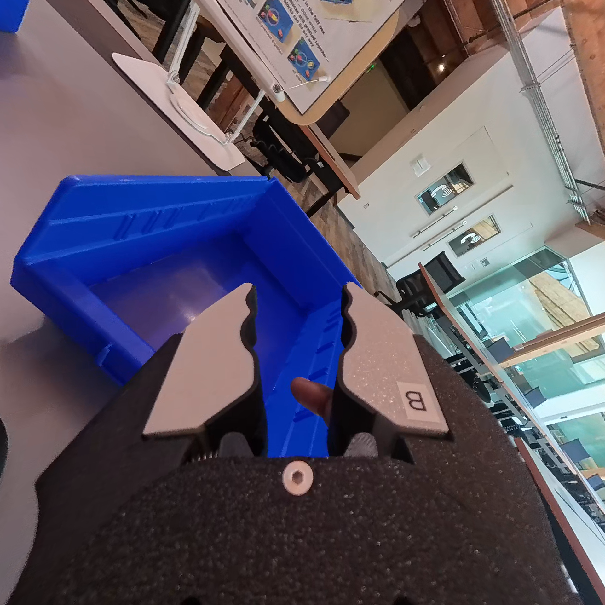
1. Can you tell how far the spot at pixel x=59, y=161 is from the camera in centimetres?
24 cm.
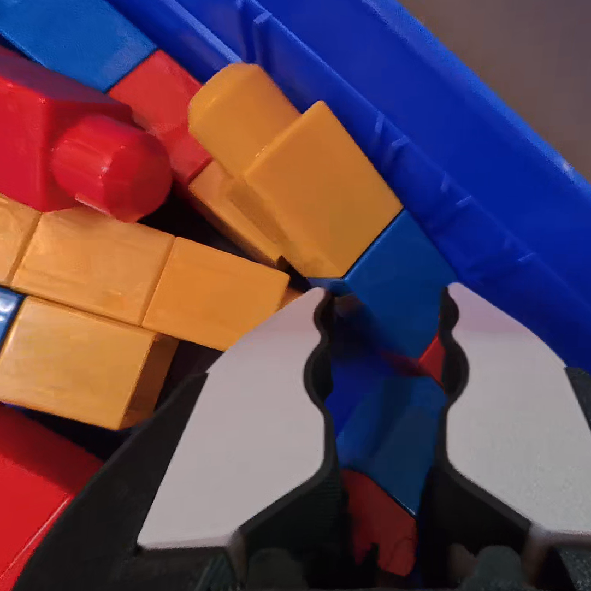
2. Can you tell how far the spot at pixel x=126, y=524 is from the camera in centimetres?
7 cm.
